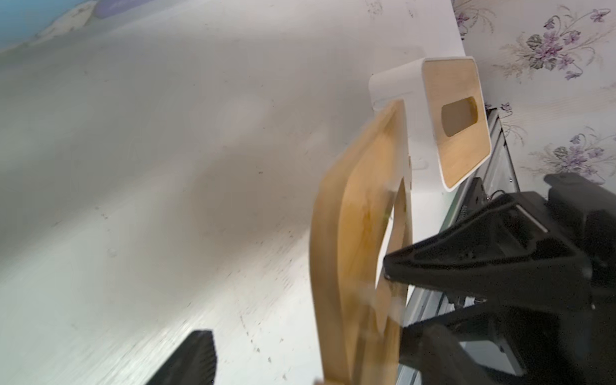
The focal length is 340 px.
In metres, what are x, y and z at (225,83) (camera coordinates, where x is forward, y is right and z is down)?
(0.208, -0.051, -0.065)

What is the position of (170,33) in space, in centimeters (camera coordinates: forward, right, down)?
(18.3, -7.7, -8.4)

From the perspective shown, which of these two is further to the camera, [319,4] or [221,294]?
[319,4]

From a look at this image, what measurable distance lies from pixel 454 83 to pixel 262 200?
25.1cm

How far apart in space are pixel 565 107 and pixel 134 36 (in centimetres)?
74.0

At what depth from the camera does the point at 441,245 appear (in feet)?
0.570

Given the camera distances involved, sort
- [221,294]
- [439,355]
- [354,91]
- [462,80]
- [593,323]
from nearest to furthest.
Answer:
[439,355]
[593,323]
[221,294]
[354,91]
[462,80]

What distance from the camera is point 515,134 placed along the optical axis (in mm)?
691

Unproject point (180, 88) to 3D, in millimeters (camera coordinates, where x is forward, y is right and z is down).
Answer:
(187, -71, -55)

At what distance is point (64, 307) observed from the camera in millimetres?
151

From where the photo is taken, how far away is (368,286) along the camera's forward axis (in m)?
0.118

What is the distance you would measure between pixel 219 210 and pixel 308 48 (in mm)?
144

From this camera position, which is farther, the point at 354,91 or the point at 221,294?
the point at 354,91

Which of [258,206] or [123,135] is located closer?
[123,135]

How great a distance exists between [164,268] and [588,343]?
192 mm

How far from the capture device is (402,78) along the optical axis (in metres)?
0.300

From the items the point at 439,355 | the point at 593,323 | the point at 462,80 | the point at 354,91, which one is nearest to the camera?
the point at 439,355

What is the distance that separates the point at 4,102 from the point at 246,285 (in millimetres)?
145

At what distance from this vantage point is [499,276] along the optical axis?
14.1 centimetres

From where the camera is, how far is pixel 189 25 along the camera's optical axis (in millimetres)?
191

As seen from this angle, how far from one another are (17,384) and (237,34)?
0.192 meters

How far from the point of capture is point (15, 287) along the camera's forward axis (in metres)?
0.140

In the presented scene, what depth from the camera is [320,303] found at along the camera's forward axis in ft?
0.298
